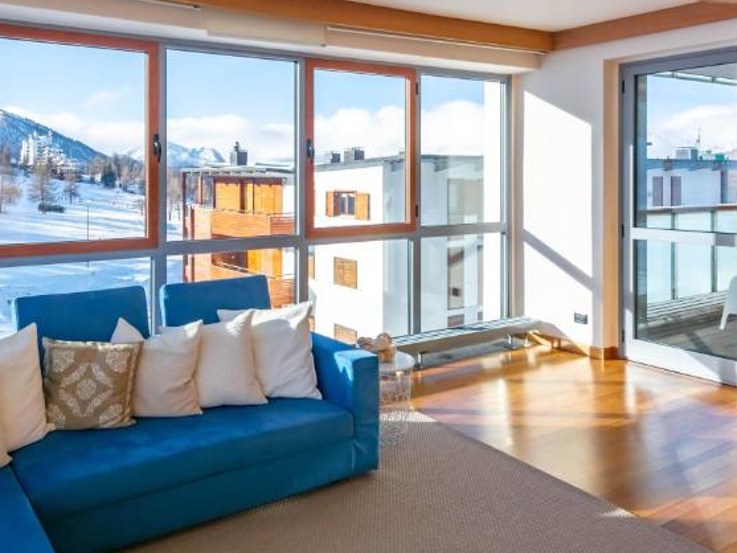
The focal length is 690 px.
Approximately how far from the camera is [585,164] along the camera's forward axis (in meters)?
5.66

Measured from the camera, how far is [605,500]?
10.8 ft

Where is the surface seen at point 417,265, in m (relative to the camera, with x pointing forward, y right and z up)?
(5.74, 0.38, 0.10)

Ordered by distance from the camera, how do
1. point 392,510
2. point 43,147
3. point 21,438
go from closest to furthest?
point 21,438, point 392,510, point 43,147

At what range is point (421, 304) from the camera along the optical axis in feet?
18.9

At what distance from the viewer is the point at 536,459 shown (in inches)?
146

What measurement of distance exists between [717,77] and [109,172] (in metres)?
4.17

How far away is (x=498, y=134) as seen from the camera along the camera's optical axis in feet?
20.5

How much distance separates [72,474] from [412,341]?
3.19 metres

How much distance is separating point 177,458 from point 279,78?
3.05 m

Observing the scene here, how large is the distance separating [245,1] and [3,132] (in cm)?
164

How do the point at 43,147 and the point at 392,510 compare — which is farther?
the point at 43,147

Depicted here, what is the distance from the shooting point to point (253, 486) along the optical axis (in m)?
2.92

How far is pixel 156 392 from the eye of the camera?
2.95m

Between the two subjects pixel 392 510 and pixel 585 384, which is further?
pixel 585 384

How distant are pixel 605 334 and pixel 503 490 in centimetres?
271

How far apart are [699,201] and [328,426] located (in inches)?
136

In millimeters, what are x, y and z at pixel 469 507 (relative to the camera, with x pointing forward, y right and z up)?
(3127, 414, -985)

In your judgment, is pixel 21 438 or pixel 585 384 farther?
pixel 585 384

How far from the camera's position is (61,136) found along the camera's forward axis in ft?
12.6

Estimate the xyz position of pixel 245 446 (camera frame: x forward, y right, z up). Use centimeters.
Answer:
(283, -51, -69)

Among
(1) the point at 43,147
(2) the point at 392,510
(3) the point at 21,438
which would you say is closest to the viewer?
(3) the point at 21,438

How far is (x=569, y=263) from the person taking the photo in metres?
5.89
